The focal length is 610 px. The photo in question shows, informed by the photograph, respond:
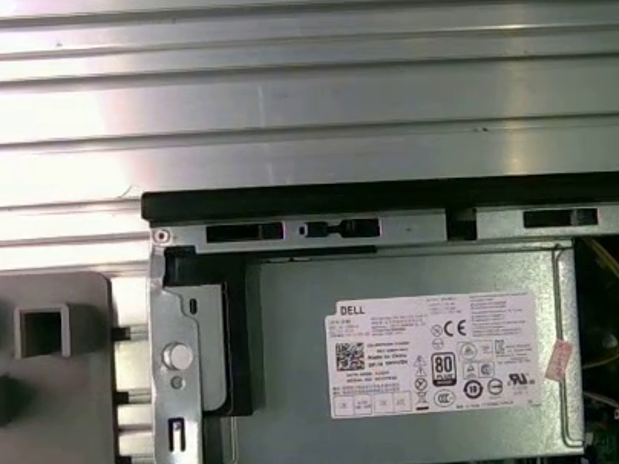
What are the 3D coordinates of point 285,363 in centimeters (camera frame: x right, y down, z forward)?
(-0.9, 4.8, 21.6)

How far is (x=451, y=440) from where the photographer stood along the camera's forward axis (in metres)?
0.215

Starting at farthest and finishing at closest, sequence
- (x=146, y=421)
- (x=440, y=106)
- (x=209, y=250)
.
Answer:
(x=440, y=106) > (x=146, y=421) > (x=209, y=250)

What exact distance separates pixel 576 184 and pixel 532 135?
190 mm

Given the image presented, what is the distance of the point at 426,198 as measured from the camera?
21.3 centimetres

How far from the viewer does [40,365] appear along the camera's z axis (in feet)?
1.189

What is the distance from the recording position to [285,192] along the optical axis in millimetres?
213

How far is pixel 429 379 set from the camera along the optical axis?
0.217m

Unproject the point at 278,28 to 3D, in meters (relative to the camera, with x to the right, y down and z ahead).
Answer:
(-0.020, -0.129, 0.399)

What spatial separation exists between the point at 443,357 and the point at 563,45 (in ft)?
0.896

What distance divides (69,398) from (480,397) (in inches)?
10.13

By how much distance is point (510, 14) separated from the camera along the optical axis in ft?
1.325

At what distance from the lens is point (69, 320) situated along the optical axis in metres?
0.328

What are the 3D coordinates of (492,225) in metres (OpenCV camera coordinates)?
(0.065, -0.002, 0.215)

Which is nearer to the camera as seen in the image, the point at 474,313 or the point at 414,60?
the point at 474,313

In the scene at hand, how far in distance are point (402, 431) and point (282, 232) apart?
0.084 m

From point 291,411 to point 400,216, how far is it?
0.261 ft

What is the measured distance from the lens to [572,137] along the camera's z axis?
0.394m

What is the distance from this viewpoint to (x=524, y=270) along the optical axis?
22.2cm

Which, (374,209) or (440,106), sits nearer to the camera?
(374,209)

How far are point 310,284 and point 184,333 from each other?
0.048 meters

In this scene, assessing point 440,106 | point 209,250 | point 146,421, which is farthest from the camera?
point 440,106

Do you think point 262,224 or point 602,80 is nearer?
point 262,224
